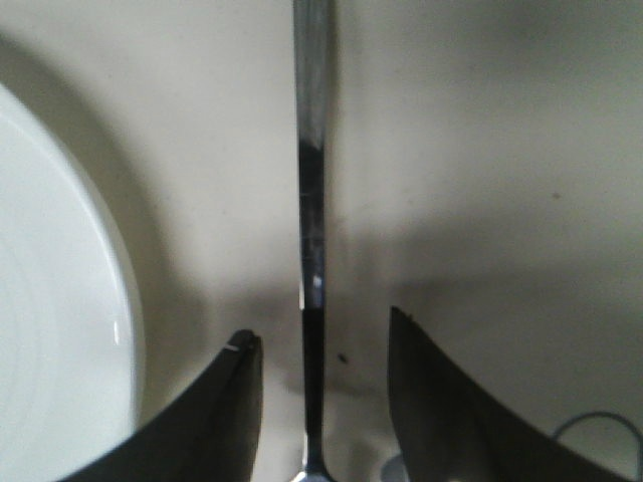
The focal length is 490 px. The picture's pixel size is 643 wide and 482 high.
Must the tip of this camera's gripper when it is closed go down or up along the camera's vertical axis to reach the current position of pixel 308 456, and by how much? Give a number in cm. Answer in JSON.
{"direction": "down", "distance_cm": 3.1}

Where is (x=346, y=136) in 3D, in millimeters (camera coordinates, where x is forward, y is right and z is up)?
(131, 7, 25)

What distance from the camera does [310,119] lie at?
132 millimetres

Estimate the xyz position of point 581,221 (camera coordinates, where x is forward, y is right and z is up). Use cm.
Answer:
(12.5, 6.6, 0.2)

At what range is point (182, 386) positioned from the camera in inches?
5.67

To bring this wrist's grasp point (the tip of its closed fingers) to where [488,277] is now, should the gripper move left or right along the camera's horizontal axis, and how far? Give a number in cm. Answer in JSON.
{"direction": "right", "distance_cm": 4.1}

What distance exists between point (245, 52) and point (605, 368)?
0.12 meters

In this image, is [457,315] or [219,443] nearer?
[219,443]

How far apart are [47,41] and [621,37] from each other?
0.496 ft

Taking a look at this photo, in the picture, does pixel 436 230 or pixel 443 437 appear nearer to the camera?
pixel 443 437

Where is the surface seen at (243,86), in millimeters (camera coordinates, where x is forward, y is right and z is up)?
(134, -20, 39)

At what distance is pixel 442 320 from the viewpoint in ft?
0.43

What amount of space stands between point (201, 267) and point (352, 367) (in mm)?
51

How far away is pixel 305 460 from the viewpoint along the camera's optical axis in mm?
138

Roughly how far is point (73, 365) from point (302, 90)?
101mm

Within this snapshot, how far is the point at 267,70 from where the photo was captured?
133 millimetres

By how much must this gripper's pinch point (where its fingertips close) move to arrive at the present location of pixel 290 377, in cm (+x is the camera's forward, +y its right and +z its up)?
(2.3, -1.1, -0.9)

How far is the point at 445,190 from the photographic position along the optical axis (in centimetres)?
12.9

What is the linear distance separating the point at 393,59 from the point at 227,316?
0.273ft

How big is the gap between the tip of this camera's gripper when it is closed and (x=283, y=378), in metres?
0.03

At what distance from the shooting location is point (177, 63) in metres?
0.14

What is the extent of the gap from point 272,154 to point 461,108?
1.99 inches

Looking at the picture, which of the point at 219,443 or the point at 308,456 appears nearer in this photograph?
the point at 219,443

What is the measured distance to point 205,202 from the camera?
0.14 meters

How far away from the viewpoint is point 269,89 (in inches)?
5.25
